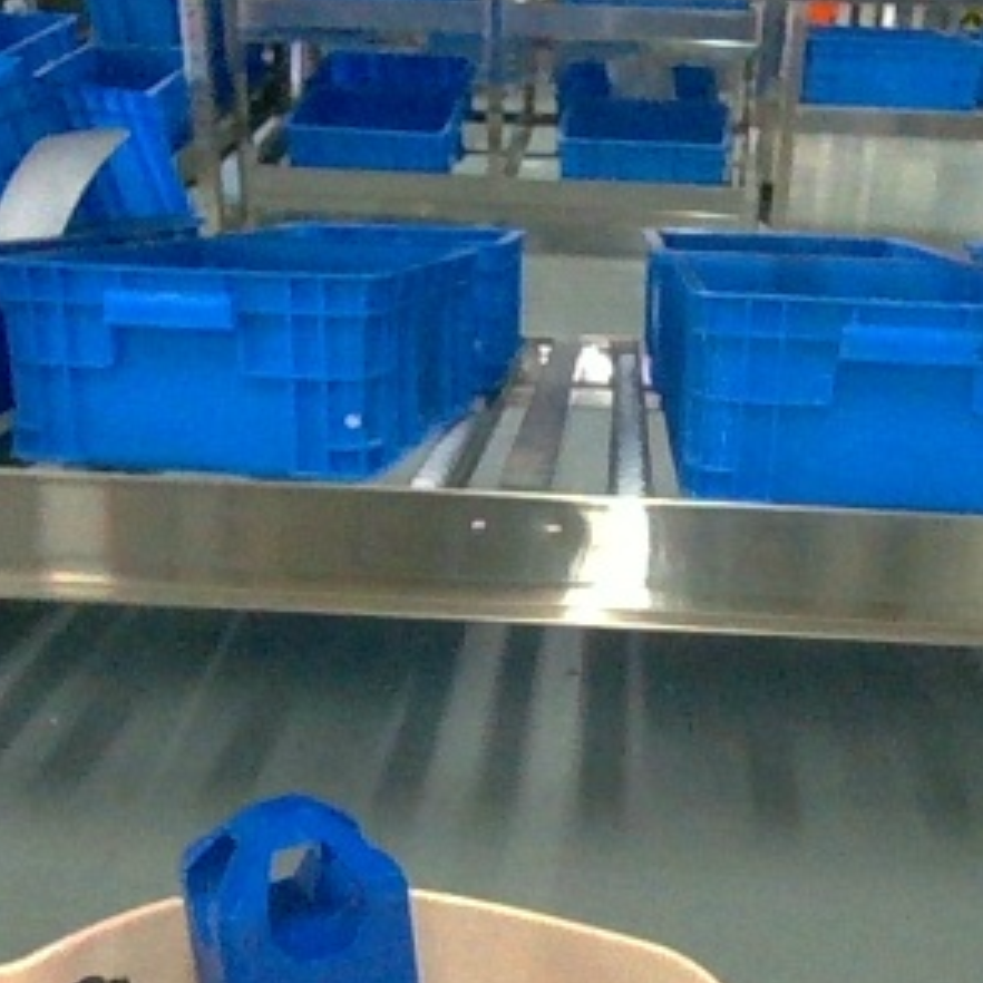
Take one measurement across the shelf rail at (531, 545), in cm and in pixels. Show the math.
True size ~ 9.7 cm
Edge pixels: (528, 619), (534, 492)
Size in the image = sqrt((534 - 528)**2 + (619 - 492)**2) = 127 px
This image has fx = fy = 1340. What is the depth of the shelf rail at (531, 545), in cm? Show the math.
Depth = focal length * true size / size in the image = 1340 * 9.7 / 127 = 102.3 cm
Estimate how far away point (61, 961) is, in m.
0.314
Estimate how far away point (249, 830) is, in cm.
30.1
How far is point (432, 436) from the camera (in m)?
1.240
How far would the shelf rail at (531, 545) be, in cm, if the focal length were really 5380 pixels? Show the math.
Depth = focal length * true size / size in the image = 5380 * 9.7 / 127 = 410.9 cm
